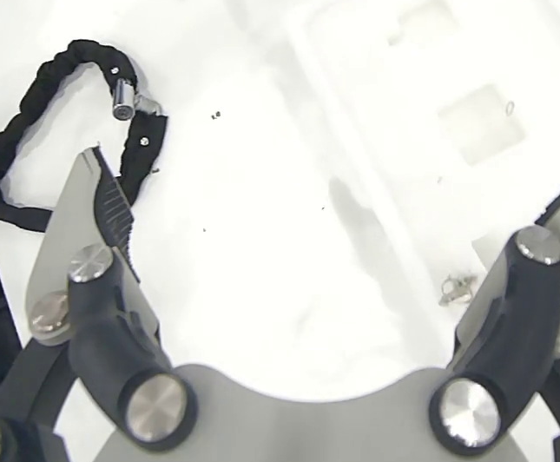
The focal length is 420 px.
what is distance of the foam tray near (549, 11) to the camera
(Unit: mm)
Approx. 252 mm
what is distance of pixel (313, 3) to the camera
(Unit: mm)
Approx. 309 mm
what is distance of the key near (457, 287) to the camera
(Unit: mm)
Approx. 291 mm
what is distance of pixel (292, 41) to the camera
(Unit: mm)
Approx. 360 mm
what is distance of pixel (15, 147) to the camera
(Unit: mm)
Approx. 457 mm
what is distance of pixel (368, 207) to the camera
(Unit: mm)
Approx. 347 mm
